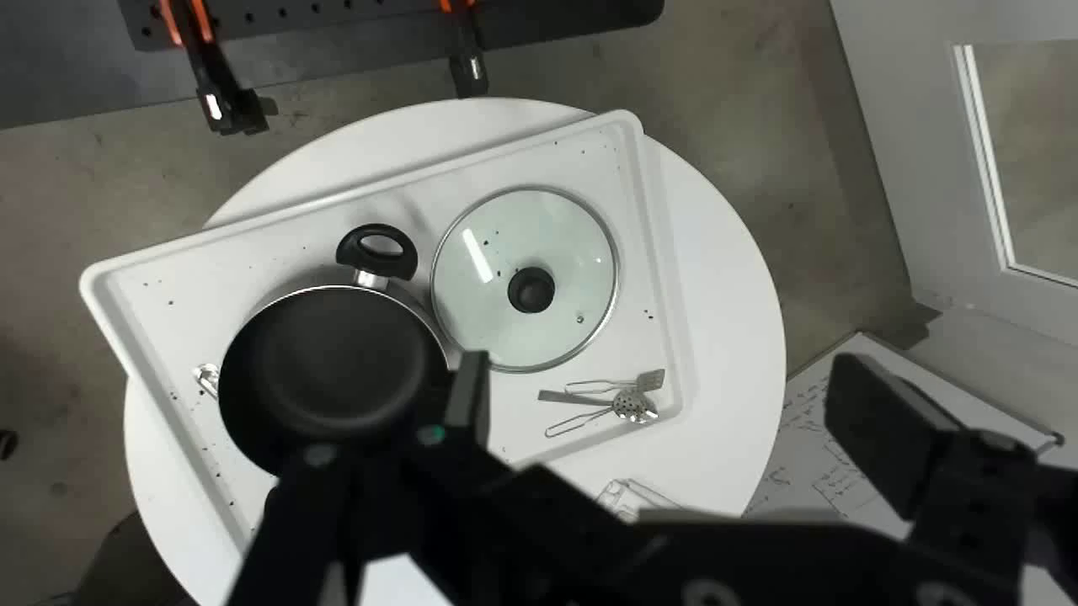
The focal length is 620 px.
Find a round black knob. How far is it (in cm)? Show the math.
Pixel: (533, 283)
Opposite edges: (508, 289), (554, 289)
Size in pixels = 554 - 508 = 46 px
Physical size ≈ 5.9 cm
Depth = focal length × physical size / size in pixels = 620 × 5.9 / 46 = 79.5 cm
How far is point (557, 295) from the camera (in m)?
0.80
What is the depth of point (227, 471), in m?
0.79
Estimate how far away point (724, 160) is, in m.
1.51
